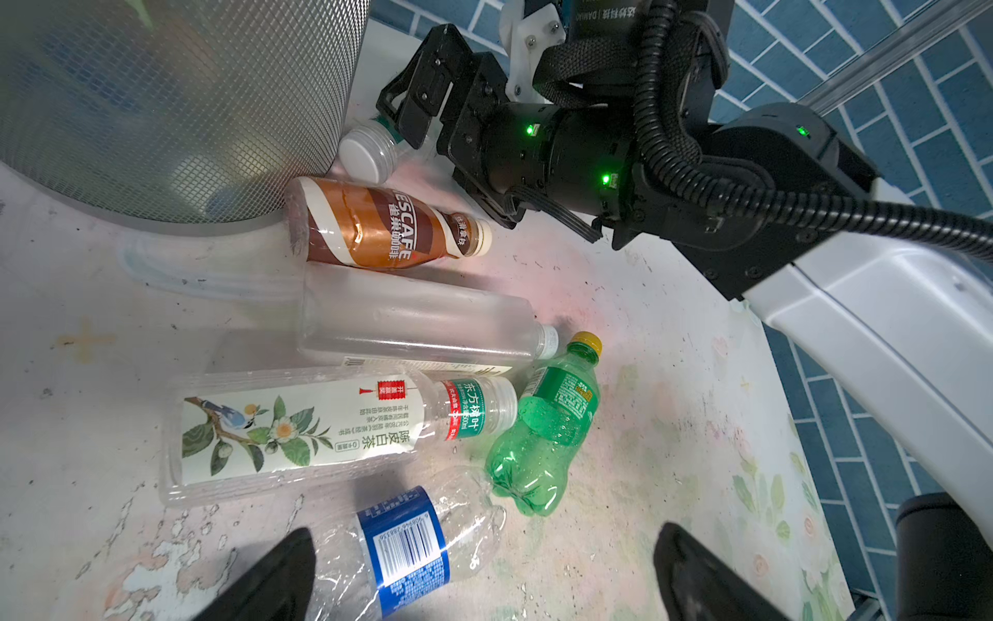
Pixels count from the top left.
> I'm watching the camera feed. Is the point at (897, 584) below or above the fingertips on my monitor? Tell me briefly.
The point at (897, 584) appears below the fingertips in the frame.
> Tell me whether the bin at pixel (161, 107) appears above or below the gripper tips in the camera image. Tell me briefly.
In the camera image, the bin at pixel (161, 107) is above the gripper tips.
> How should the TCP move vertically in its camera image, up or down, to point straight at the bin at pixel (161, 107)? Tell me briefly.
The answer is up.
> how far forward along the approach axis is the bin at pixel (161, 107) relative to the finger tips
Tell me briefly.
Something like 11.9 cm.
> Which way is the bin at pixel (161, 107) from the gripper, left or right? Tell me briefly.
The answer is left.
